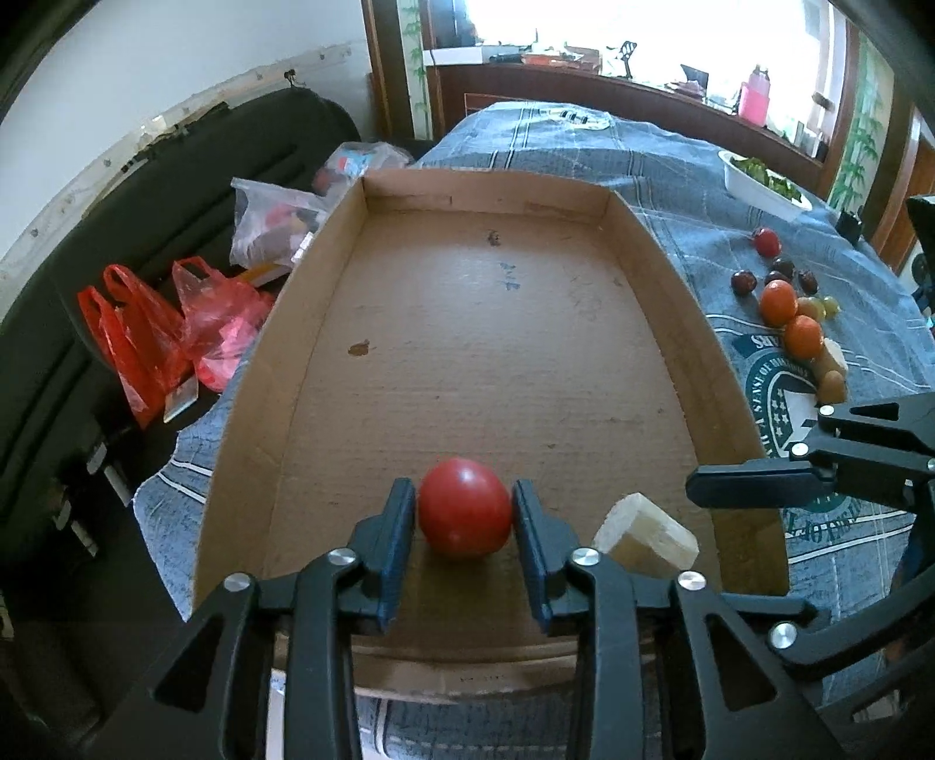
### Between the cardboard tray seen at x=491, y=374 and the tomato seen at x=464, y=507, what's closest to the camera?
The tomato is nearer the lens.

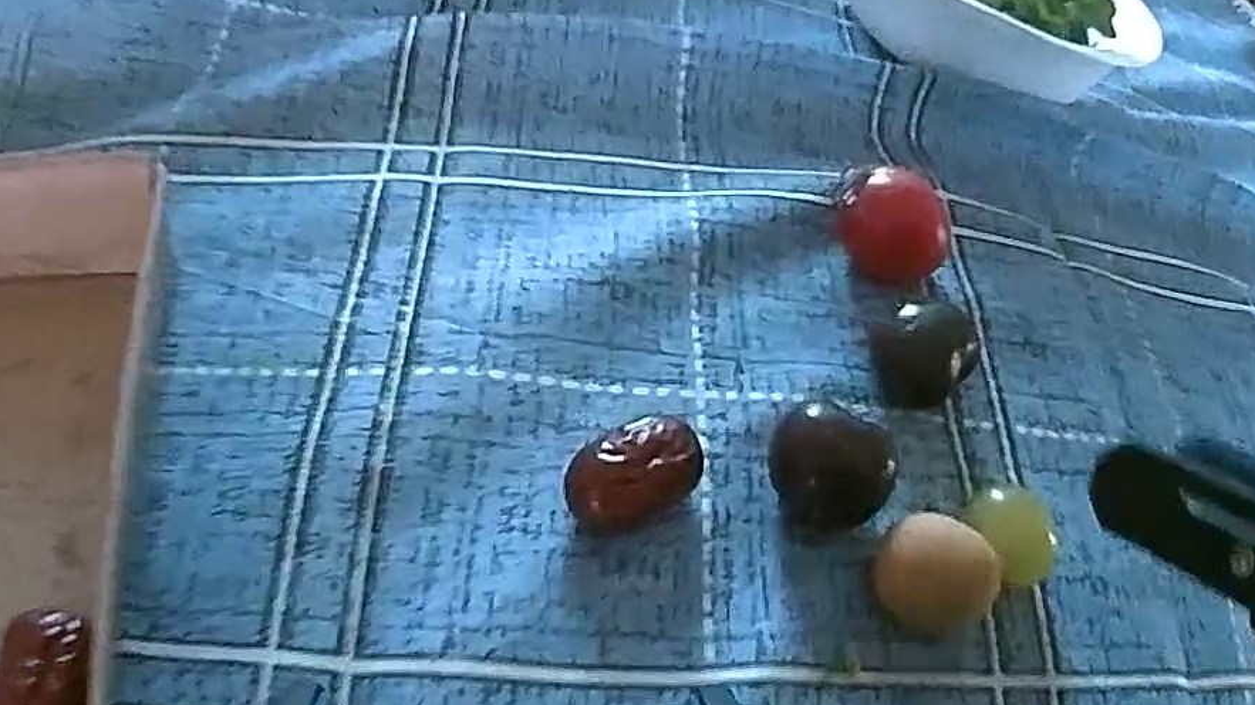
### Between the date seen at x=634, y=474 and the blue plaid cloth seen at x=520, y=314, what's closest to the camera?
The date is nearer the lens.

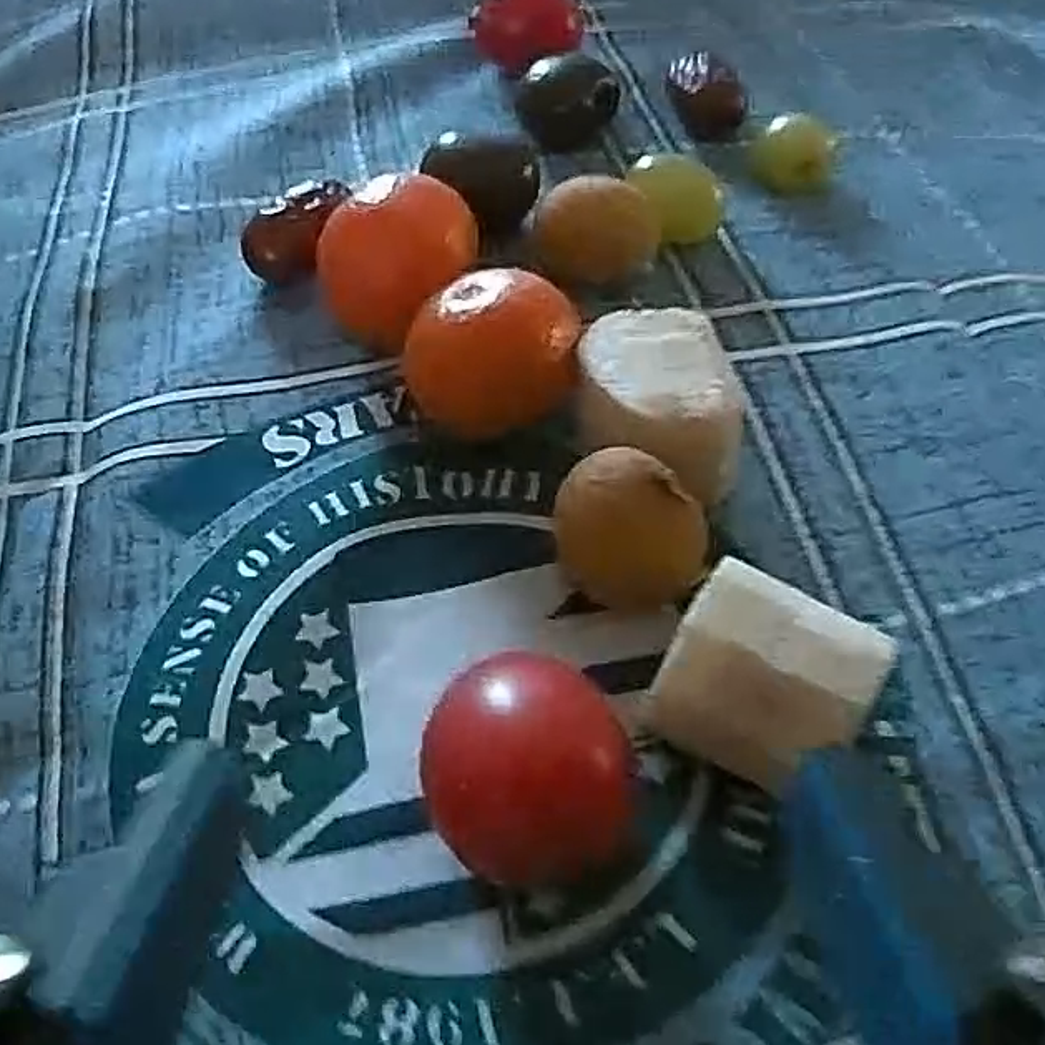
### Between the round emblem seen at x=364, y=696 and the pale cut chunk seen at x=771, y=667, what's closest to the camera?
The pale cut chunk is nearer the lens.

